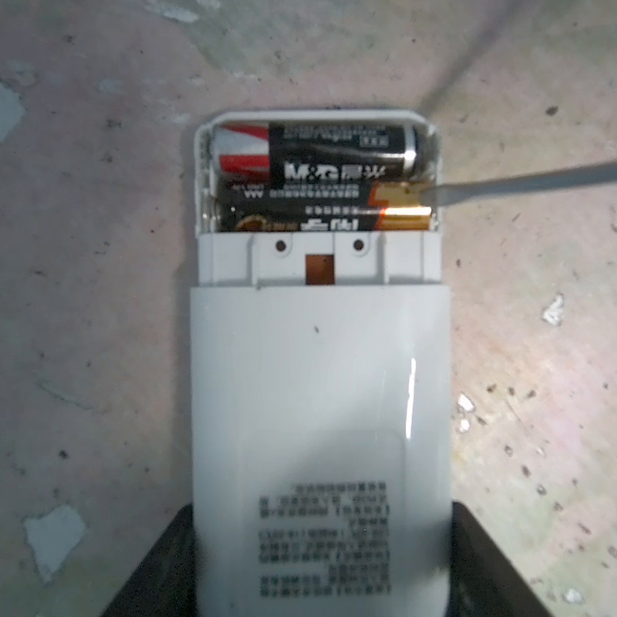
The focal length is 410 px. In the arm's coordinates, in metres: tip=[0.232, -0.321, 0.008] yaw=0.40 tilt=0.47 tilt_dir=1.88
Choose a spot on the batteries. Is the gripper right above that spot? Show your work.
Batteries: pixel (320, 193)
Where the gripper would land: (316, 522)
Gap right in the image ~ 0.001 m
Gap up in the image ~ 0.069 m
Image right, in the arm's axes = (cos(yaw), sin(yaw)) = (cos(0.40), sin(0.40)) = (0.921, 0.389)
Image up, in the arm's axes = (-sin(yaw), cos(yaw)) = (-0.389, 0.921)
Move = gap right * image right + gap up * image up = 0.001 * (0.921, 0.389) + 0.069 * (-0.389, 0.921) = (-0.026, 0.064) m
Goal = tip + move = (0.232, -0.321) + (-0.026, 0.064) = (0.206, -0.257) m
Length of the move = sqrt((-0.026)**2 + 0.064**2) = 0.069 m
Lined up (within 0.02 m)? 0.069 >= 0.02, so no
